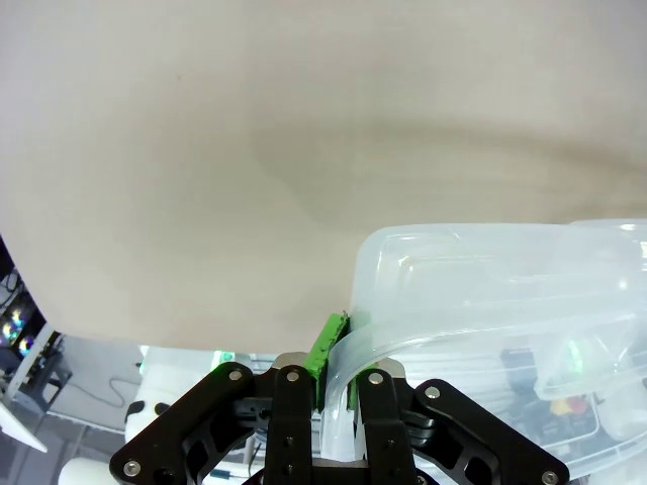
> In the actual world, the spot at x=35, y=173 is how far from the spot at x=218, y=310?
10.6 in
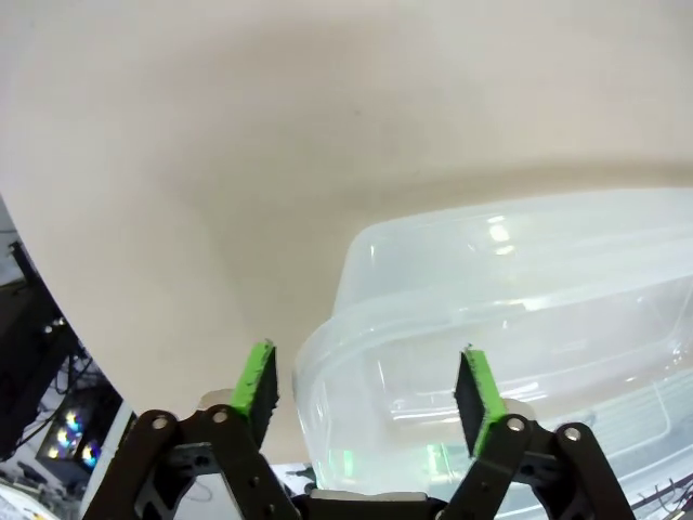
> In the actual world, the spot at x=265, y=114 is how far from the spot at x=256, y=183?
1.4 in
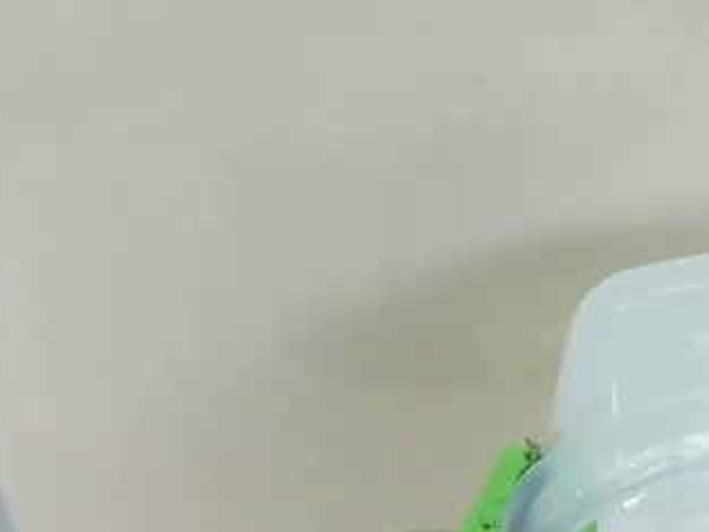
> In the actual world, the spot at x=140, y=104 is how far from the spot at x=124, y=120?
0.5 in
